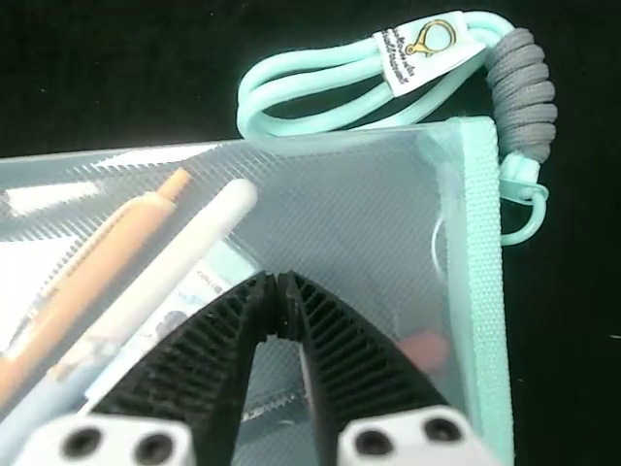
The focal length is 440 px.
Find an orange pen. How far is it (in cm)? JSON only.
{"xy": [87, 282], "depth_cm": 13.8}
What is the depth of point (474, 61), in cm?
14.3
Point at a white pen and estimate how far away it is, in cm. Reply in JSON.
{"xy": [165, 272], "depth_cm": 13.9}
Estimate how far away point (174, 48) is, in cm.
15.2
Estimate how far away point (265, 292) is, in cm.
12.3
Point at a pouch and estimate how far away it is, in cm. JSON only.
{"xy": [482, 291], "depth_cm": 13.3}
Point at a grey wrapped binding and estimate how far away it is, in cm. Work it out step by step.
Location: (524, 83)
Opposite edges: (510, 32), (536, 161)
Apparent size = sqrt((536 - 510)^2 + (161 - 32)^2) = 132 px
True size ≈ 4.0 cm
Distance = focal length * true size / apparent size = 440 * 4.0 / 132 = 13.3 cm
